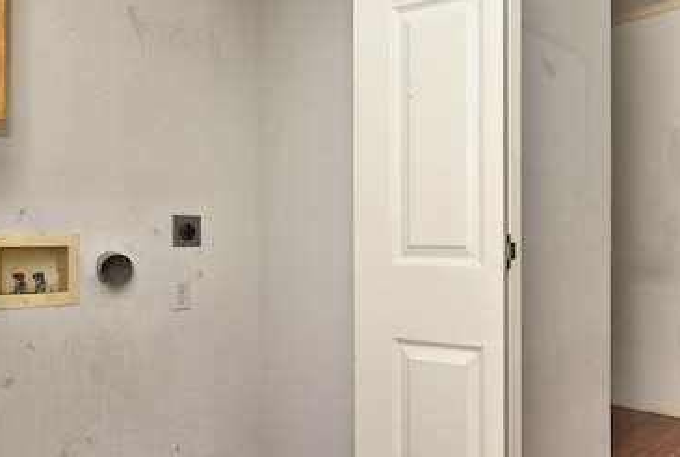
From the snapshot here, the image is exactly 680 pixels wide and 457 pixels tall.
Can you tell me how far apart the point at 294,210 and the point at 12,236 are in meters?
1.01

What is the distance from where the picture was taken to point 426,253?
1.52 m

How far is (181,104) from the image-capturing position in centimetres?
228

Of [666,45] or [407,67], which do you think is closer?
[407,67]

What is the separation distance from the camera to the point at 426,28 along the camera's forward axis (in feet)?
5.04

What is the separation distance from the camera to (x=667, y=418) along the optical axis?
3674 mm

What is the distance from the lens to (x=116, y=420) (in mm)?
2059

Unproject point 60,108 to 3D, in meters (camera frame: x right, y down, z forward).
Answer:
(-0.93, -0.39, 1.96)

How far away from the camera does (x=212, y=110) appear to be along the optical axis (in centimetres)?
239

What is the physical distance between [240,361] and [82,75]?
125 cm

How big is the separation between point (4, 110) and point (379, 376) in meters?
1.29

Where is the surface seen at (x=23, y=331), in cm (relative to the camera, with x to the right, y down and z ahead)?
(-101, 33, 186)

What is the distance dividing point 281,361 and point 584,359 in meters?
1.24

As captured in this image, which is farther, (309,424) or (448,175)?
(309,424)

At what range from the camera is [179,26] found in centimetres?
229

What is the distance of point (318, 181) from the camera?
2.30 meters

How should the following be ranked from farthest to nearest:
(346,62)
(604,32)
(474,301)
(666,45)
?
(666,45), (604,32), (346,62), (474,301)

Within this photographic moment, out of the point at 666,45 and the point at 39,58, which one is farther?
the point at 666,45

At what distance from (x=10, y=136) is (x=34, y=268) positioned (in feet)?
1.39

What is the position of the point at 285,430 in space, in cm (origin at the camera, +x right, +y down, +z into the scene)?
(-23, 83, 240)

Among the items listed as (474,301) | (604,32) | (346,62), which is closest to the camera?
(474,301)

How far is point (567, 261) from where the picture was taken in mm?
2290

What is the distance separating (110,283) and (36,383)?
40cm
